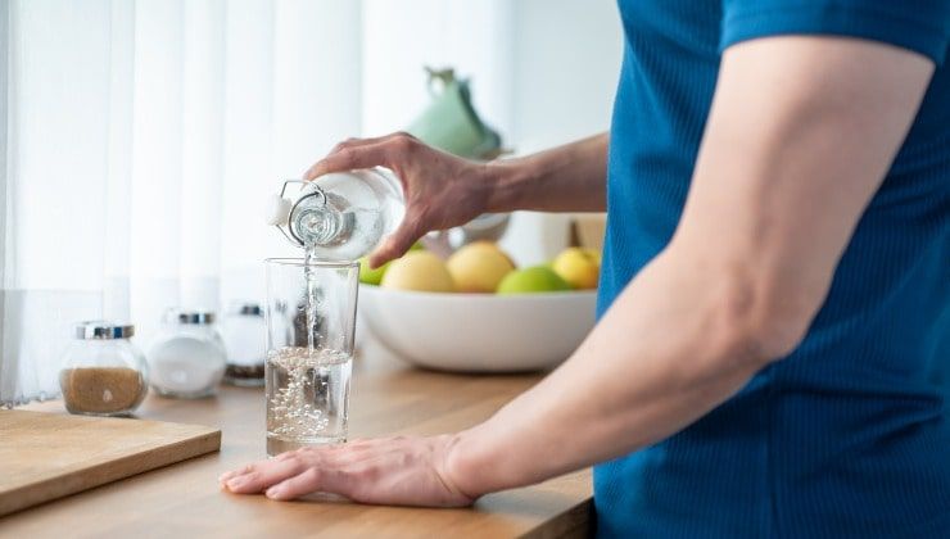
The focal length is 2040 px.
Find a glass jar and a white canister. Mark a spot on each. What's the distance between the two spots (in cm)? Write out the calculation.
Glass jar: at (103, 371), depth ≈ 184.9 cm
White canister: at (186, 356), depth ≈ 198.4 cm
Offset in the image plane ≈ 5.7 cm
Depth offset = 198.4 − 184.9 = 13.5 cm
Straight-line distance = √(offset in the image plane² + depth offset²) = √(5.7² + 13.5²) = 14.7 cm
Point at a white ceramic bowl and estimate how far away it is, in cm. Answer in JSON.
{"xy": [478, 329], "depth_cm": 221.9}
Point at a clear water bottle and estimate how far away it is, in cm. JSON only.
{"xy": [339, 212], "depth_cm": 174.5}
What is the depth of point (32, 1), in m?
1.882
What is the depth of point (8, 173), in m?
1.873
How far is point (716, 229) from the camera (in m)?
1.324
